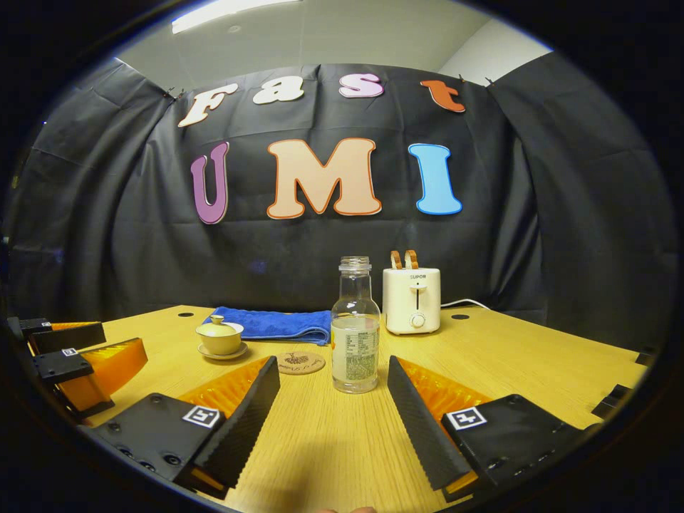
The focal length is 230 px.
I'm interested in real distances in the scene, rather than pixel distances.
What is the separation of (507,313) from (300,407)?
876mm

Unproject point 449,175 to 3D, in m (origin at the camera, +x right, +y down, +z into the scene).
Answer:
(0.395, -0.341, 0.724)

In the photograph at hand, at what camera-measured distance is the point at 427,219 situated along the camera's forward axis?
727 mm

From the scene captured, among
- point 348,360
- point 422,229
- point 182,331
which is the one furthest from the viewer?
point 422,229

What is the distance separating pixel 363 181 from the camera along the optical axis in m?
0.73

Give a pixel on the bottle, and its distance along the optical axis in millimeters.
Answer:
[355, 326], 259 millimeters

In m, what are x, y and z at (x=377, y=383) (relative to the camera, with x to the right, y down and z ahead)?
(0.054, 0.214, 0.286)

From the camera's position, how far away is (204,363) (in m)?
0.31

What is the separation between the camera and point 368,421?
0.19 metres

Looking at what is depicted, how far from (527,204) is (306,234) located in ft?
2.94

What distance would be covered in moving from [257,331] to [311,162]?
2.075ft

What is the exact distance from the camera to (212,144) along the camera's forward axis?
72.7 cm

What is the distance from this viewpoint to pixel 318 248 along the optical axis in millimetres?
742

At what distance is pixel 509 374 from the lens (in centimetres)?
23.5

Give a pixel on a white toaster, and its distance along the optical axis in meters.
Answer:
(411, 300), 0.492 meters

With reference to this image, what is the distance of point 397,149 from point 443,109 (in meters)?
0.39

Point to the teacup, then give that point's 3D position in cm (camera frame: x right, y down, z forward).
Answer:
(219, 337), at (-20.7, 15.3, 31.9)

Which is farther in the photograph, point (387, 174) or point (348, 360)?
point (387, 174)

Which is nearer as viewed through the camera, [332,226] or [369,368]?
[369,368]

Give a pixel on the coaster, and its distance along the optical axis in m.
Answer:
(301, 363), 0.356 m

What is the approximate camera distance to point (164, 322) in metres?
0.50
